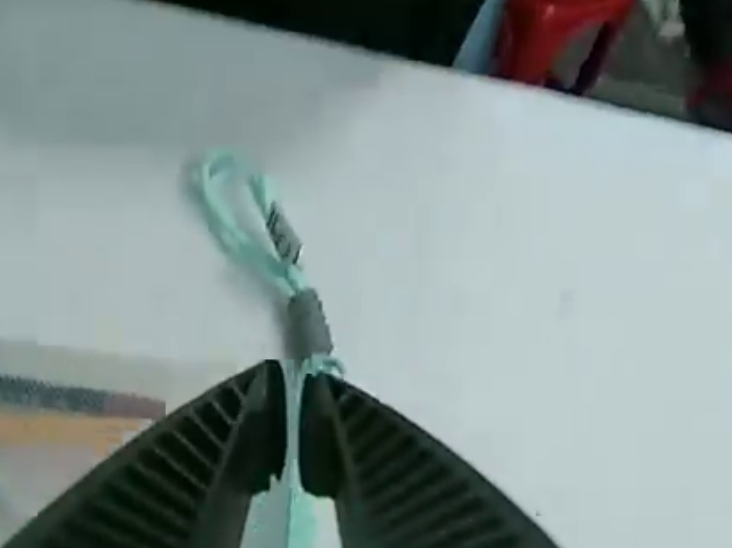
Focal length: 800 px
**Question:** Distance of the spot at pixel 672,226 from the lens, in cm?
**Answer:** Roughly 44.1 cm.

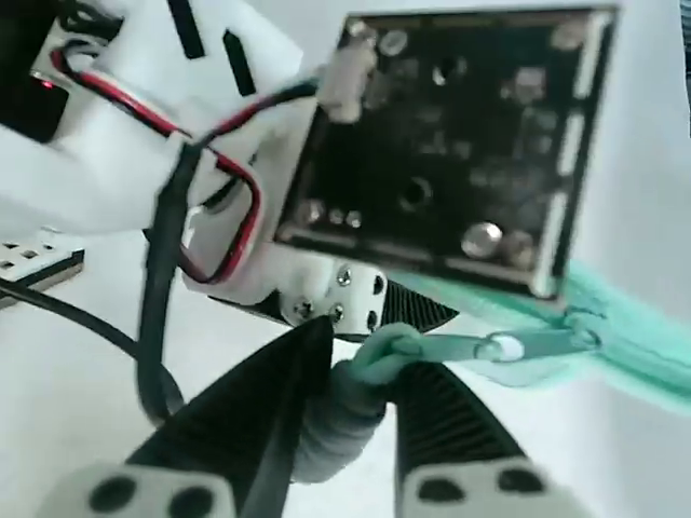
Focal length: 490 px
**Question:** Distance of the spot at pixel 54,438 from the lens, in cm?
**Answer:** Roughly 24.3 cm.

